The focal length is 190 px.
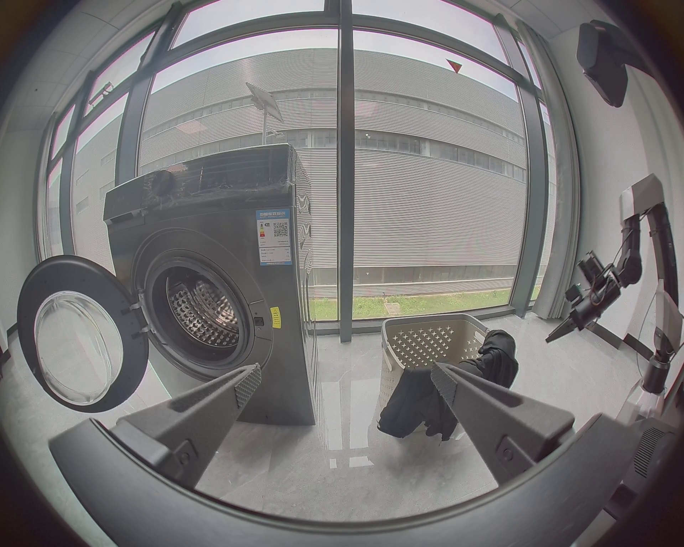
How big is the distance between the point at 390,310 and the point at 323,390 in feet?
2.170

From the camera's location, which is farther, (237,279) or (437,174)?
(437,174)

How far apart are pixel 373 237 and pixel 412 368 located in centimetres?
75.9

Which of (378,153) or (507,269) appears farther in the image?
(507,269)

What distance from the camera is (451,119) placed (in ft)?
2.675

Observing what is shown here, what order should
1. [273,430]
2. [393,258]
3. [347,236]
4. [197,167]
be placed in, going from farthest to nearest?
[393,258] > [347,236] > [273,430] > [197,167]

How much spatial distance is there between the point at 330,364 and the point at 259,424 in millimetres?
435

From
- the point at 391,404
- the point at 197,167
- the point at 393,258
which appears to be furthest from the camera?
the point at 393,258

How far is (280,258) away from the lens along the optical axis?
36.0 centimetres

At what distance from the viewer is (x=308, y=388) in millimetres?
479

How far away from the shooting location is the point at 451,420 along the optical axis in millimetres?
388

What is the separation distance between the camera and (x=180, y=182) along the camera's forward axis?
28.9 centimetres

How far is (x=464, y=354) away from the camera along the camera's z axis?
0.621m

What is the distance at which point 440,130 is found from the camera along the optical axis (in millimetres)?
839

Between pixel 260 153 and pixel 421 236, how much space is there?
97.1cm

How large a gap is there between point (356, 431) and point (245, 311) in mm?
567

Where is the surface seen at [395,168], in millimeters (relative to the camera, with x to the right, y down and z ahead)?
(297, -574, 912)

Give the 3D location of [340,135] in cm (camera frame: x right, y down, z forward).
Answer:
(-0.3, -63.6, 73.3)

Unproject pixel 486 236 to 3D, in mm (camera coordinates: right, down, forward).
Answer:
(1002, -258, 1067)

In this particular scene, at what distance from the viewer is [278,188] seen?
12.45 inches

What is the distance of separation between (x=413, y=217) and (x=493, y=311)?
103.4 centimetres

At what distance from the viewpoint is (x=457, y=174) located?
93.4 centimetres

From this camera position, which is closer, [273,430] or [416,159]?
[273,430]
